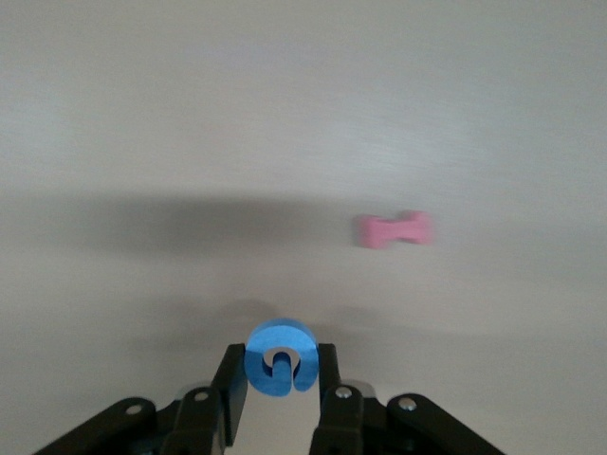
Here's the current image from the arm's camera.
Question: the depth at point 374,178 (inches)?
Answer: 7.2 inches

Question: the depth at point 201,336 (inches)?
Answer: 7.6 inches

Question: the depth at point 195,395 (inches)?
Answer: 4.5 inches

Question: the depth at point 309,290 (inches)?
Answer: 7.5 inches

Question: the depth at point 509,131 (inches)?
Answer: 7.1 inches

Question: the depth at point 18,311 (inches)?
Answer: 7.5 inches

